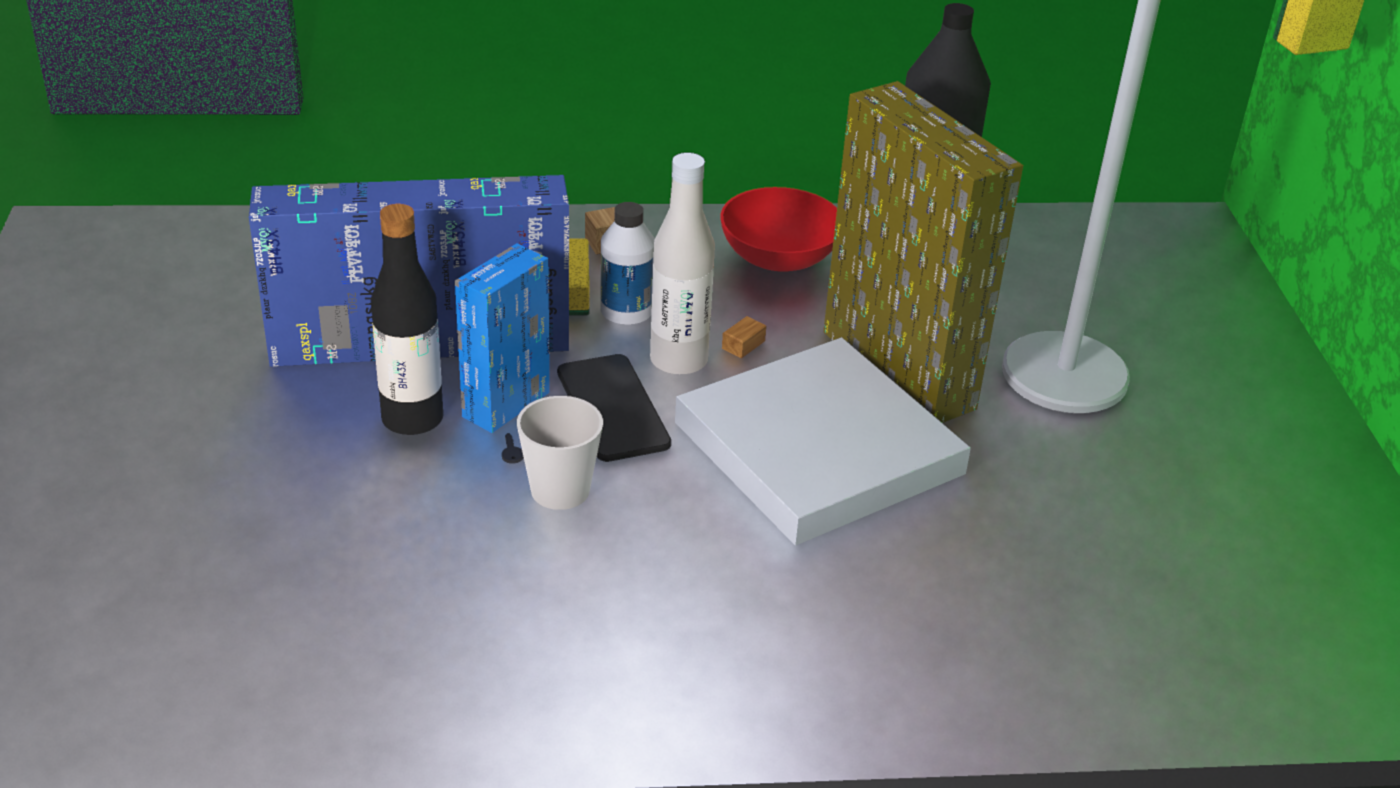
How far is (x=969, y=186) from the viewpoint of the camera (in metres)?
1.472

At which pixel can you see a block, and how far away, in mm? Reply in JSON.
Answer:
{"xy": [744, 337], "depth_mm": 1703}

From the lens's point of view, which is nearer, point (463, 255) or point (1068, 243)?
point (463, 255)

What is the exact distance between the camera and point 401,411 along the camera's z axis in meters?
1.573

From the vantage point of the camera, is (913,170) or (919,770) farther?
(913,170)

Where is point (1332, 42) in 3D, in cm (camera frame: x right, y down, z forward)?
(59.7, -33.2, 156.2)

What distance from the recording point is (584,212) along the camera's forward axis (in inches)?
75.82

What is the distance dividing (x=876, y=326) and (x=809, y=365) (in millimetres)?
80

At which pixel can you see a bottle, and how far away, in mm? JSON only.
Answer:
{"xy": [683, 275], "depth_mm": 1613}

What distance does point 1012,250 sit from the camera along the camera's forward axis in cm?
190.3

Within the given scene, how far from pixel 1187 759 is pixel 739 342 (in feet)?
2.042

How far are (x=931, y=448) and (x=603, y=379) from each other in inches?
13.30

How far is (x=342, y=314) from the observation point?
1639mm

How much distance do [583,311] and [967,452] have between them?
1.468 feet

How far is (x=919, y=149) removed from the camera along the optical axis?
4.980ft

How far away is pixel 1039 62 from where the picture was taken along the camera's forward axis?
3.918 meters

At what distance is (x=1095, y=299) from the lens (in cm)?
183.1

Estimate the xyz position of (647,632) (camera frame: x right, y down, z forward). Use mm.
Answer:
(-44, 202, 1398)

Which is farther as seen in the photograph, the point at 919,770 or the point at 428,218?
the point at 428,218
